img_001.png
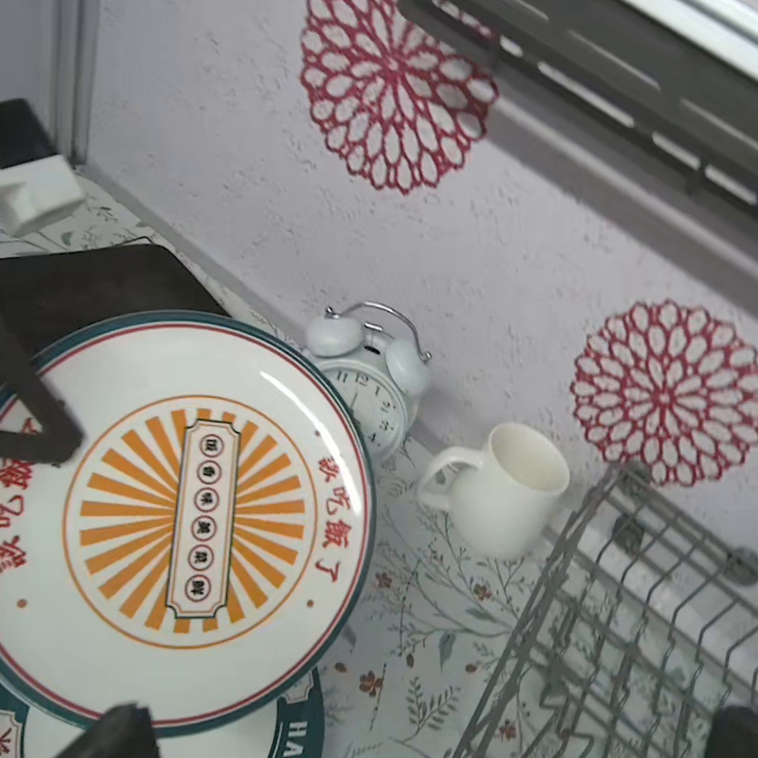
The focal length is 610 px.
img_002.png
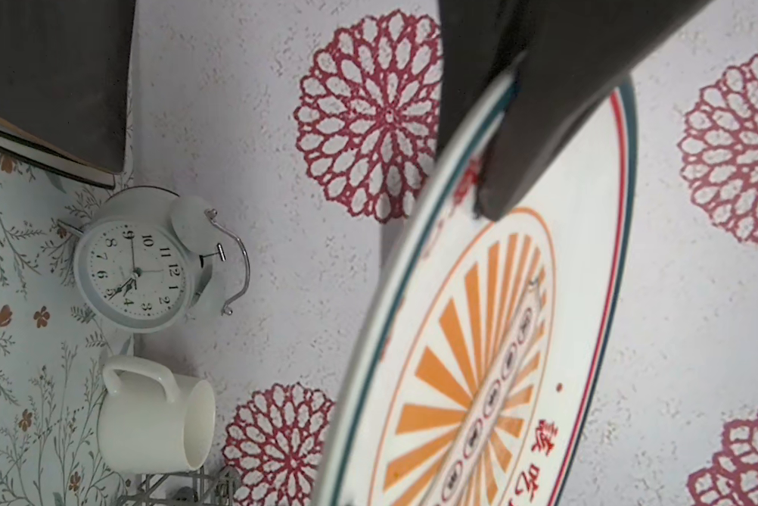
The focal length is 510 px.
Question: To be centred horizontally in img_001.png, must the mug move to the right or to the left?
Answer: Left

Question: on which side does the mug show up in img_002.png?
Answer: Left

